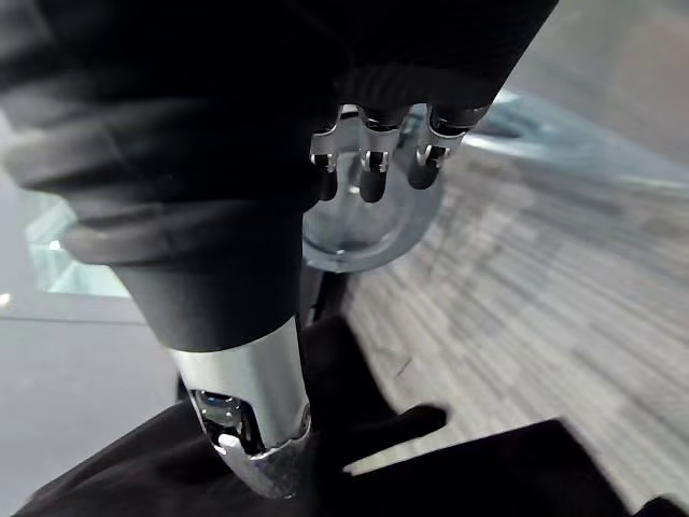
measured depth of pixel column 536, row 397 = 77 centimetres
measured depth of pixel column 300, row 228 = 7 centimetres
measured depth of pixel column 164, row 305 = 6 centimetres
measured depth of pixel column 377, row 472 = 14 centimetres
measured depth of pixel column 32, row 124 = 5 centimetres
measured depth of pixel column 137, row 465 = 14 centimetres
